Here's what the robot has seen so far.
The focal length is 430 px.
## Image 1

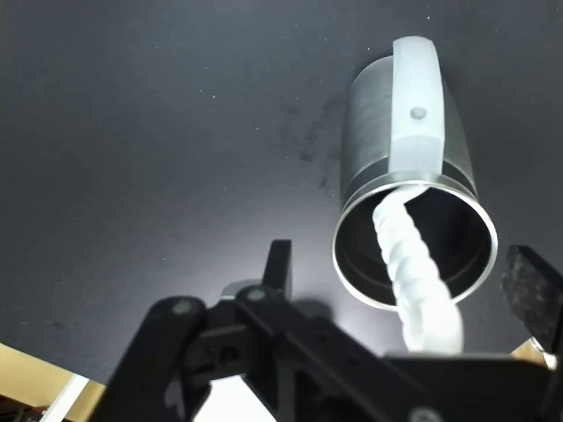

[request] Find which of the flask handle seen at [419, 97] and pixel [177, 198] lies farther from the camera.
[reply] Pixel [177, 198]
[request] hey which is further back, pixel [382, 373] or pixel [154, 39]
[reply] Pixel [154, 39]
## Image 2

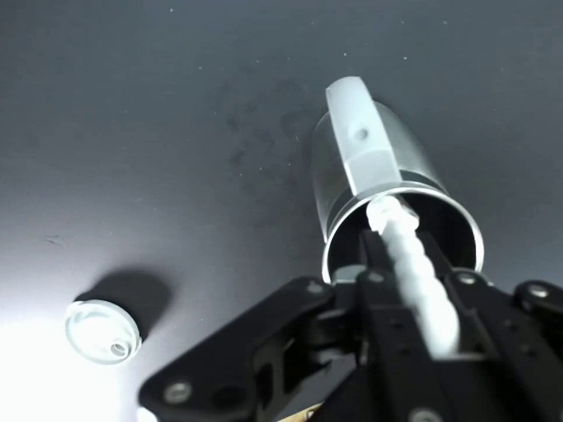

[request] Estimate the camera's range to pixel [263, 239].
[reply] 0.490m
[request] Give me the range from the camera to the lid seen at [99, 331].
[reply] 0.534m
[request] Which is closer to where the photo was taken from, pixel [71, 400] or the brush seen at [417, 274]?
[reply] The brush seen at [417, 274]
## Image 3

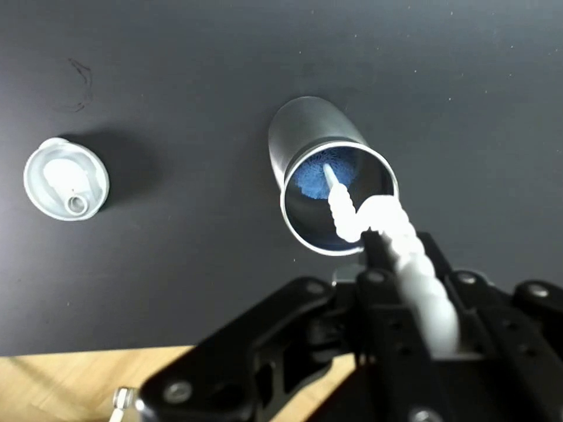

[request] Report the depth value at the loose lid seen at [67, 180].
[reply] 0.518m
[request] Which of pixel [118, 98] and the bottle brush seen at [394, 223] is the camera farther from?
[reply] Pixel [118, 98]
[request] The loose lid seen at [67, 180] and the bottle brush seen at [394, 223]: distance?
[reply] 0.459m
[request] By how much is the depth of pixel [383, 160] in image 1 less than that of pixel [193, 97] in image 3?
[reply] 0.278m
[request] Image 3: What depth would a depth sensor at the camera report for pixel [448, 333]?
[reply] 0.109m
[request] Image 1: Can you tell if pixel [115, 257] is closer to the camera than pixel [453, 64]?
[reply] No
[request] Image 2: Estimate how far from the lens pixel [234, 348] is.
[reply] 0.096m
